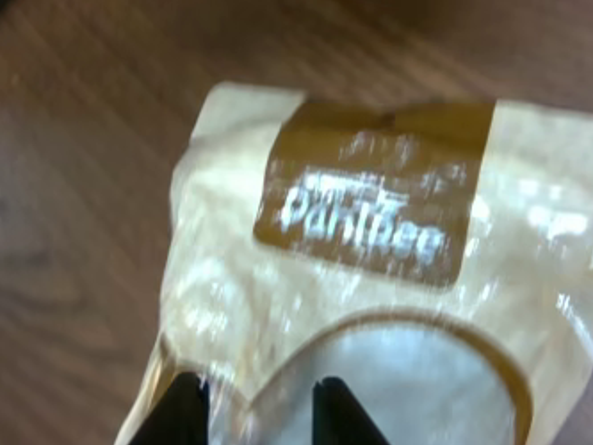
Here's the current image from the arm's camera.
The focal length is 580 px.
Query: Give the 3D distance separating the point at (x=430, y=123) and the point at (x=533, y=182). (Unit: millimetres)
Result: approx 37 millimetres
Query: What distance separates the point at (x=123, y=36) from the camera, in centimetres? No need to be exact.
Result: It's 26 centimetres away.
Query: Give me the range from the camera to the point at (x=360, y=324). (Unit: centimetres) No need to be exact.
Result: Somewhere near 19 centimetres.
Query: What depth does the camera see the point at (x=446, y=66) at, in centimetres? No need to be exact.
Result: That's 21 centimetres.
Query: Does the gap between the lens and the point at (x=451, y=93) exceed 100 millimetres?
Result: Yep
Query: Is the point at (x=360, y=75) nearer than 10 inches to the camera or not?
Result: Yep
